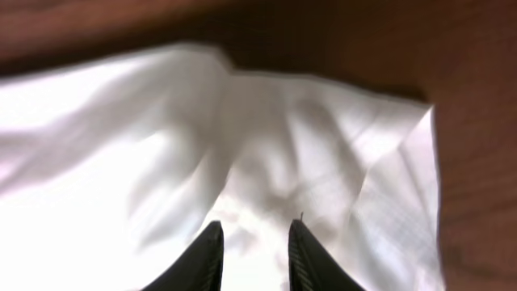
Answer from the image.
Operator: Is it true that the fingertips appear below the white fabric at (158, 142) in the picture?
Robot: yes
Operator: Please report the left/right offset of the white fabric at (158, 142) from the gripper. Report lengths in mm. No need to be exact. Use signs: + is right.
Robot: -62
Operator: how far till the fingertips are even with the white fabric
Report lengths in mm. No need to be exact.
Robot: 78
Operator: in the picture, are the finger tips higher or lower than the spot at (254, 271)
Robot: higher
